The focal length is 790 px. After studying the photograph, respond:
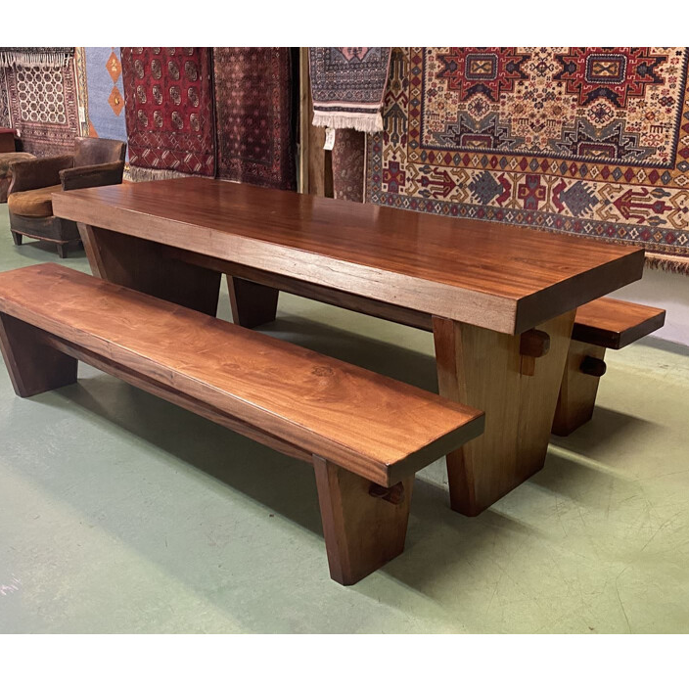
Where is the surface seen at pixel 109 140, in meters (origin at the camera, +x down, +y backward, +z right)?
(-1.34, -5.17, -1.54)

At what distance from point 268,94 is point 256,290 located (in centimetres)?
175

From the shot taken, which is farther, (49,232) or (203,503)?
(49,232)

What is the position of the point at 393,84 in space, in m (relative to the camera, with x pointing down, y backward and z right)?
(-1.39, -4.25, 0.26)

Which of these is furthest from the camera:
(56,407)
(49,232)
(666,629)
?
(49,232)

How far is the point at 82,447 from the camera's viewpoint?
261cm

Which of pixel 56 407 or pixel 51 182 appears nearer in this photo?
pixel 56 407

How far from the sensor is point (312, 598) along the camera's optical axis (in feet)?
6.22

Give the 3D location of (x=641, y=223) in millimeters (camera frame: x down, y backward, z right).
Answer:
(-537, -3537, 1318)

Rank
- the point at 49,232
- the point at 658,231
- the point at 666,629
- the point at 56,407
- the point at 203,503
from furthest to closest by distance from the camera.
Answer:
the point at 49,232
the point at 658,231
the point at 56,407
the point at 203,503
the point at 666,629

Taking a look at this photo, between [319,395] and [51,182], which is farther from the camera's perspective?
[51,182]

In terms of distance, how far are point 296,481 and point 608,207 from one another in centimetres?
206

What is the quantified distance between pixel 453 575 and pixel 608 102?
240 cm

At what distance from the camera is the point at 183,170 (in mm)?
5773

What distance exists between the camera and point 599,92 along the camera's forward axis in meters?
3.52

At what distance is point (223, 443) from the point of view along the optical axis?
2655 mm

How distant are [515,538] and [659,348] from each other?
1.81 m

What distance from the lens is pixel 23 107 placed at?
767 centimetres

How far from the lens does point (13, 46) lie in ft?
23.3

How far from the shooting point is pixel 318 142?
16.0 feet

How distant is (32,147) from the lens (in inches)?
302

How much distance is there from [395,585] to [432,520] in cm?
33

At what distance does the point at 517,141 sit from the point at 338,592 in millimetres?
2621
